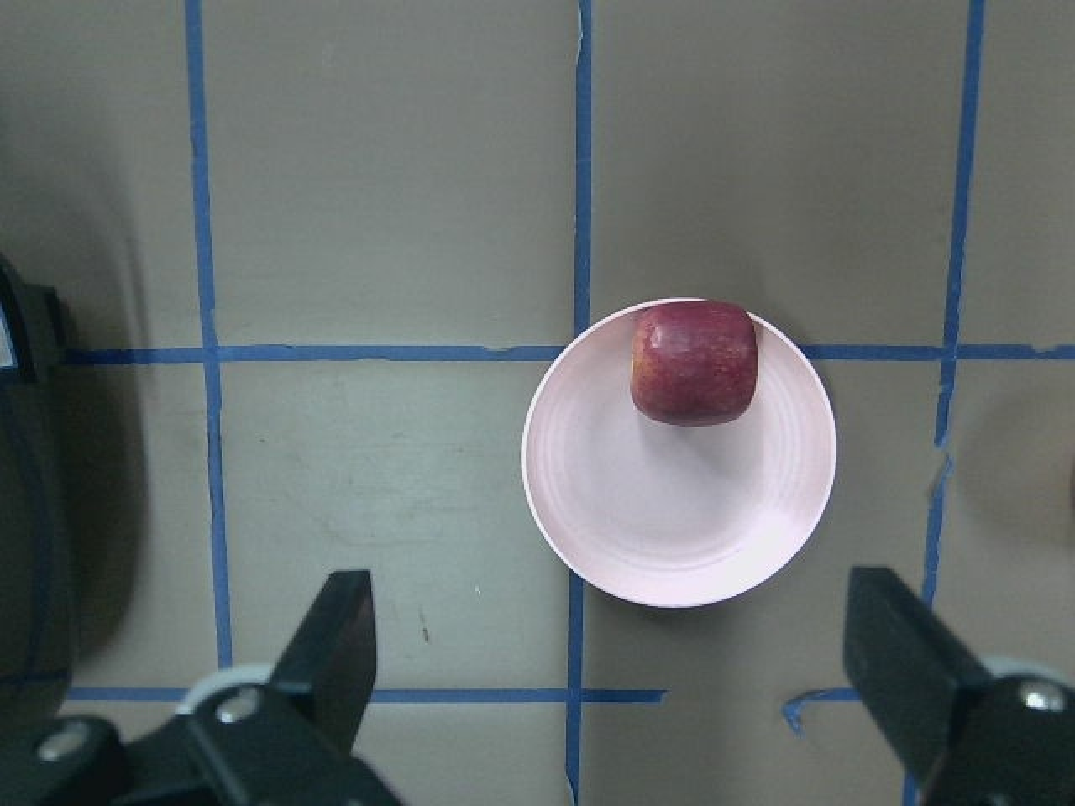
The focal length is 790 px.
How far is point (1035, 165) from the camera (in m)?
0.495
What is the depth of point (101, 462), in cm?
51.7
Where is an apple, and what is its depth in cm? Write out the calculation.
Position in the image: (692, 345)
Edges: (632, 363), (756, 363)
Apparent size = 756 - 632 = 124 px
Physical size ≈ 6.9 cm
Distance from the camera = focal length · physical size / apparent size = 790 · 6.9 / 124 = 44.0 cm
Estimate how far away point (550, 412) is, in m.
0.497
